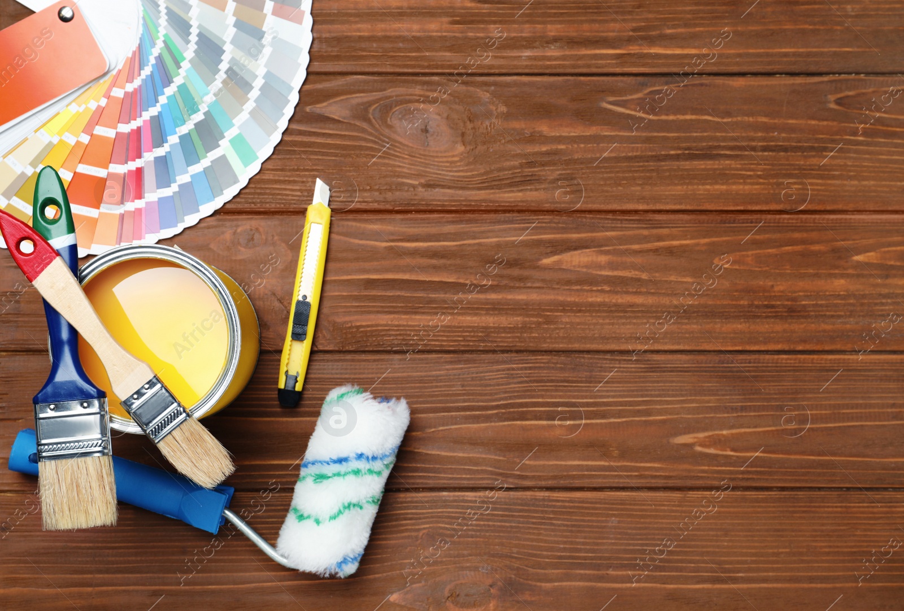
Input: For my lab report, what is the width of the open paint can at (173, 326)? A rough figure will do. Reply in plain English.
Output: Around 4in, I'd say.
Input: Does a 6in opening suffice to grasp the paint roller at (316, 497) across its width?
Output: Yes.
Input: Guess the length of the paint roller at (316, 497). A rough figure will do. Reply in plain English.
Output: Maybe 9in.
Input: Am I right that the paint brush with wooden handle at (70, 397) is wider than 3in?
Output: No.
